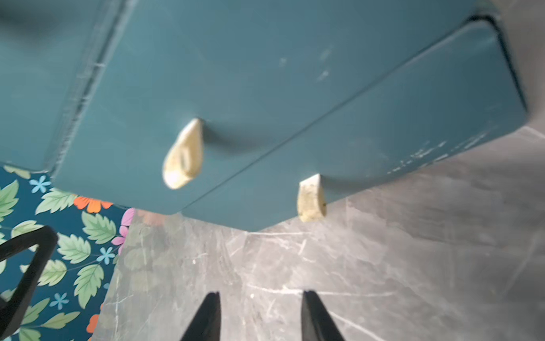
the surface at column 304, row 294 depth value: 4 in.
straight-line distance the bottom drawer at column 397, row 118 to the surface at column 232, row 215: 5 in.
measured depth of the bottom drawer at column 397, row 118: 4 in.
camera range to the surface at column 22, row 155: 4 in.
